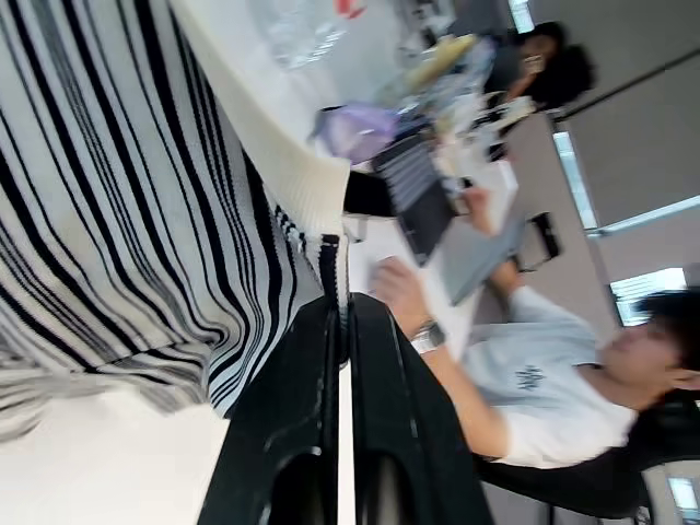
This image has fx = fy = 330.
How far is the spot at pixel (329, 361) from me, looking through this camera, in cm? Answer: 6.7
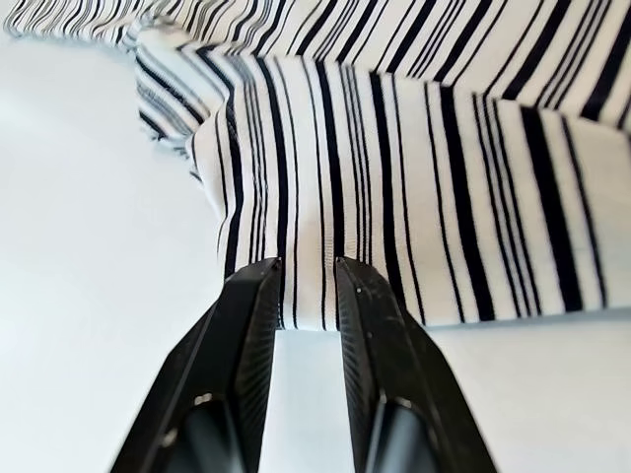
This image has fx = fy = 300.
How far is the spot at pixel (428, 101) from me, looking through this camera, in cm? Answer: 10.6
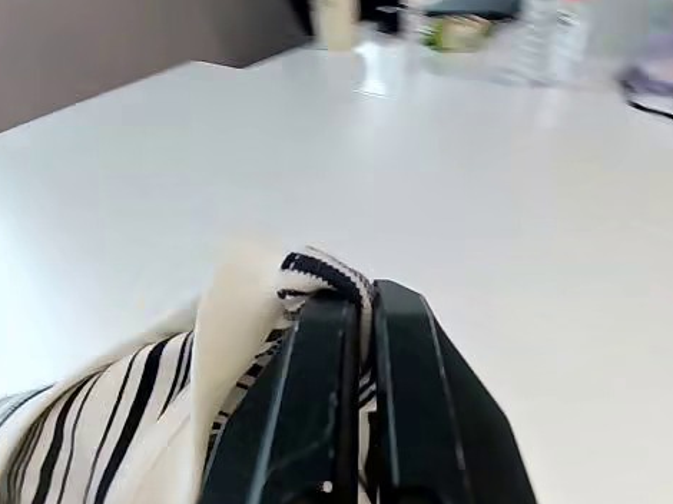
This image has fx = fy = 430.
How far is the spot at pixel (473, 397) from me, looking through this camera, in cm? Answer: 6.1
